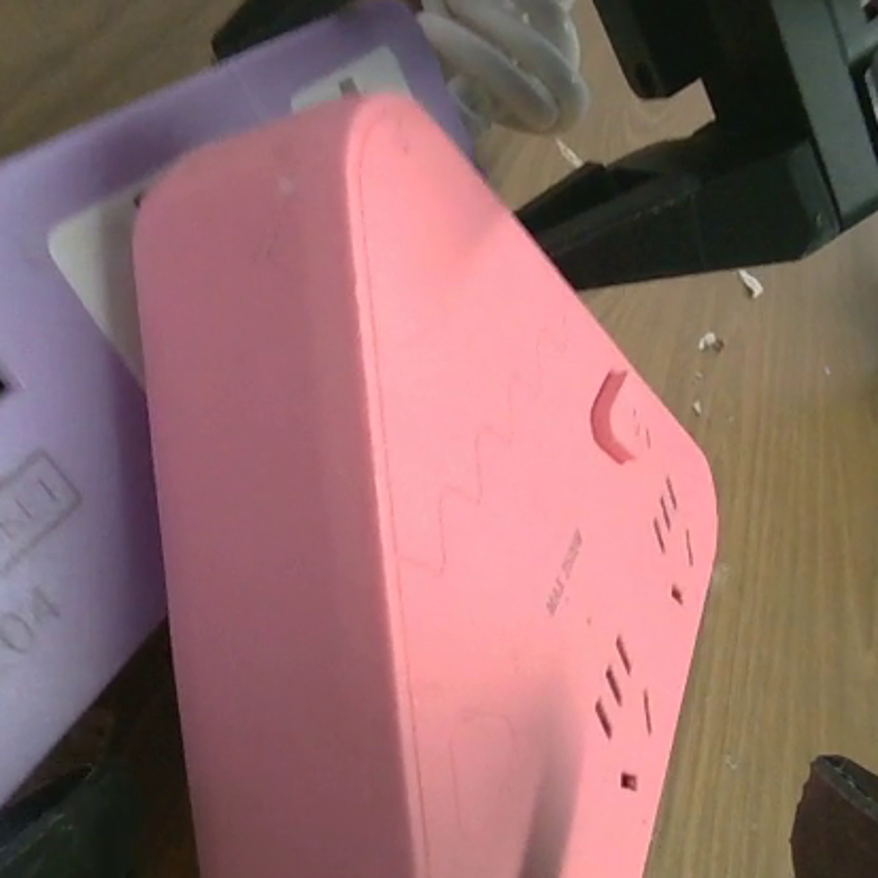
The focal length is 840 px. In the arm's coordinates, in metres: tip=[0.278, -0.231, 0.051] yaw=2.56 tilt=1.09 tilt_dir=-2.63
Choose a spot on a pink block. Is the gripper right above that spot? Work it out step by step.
Pink block: pixel (441, 517)
Going straight down, the gripper lands at: (460, 815)
Offset right in the image ≈ -0.016 m
Offset up in the image ≈ 0.028 m
Image right, in the arm's axes = (cos(yaw), sin(yaw)) = (cos(2.56), sin(2.56)) = (-0.836, 0.549)
Image up, in the arm's axes = (-sin(yaw), cos(yaw)) = (-0.549, -0.836)
Move = offset right * image right + offset up * image up = -0.016 * (-0.836, 0.549) + 0.028 * (-0.549, -0.836) = (-0.002, -0.032) m
New position = tip + move = (0.278, -0.231) + (-0.002, -0.032) = (0.276, -0.263) m
Length of the move = sqrt((-0.002)^2 + (-0.032)^2) = 0.032 m
Lined up (within 0.02 m)? 0.032 >= 0.02, so no
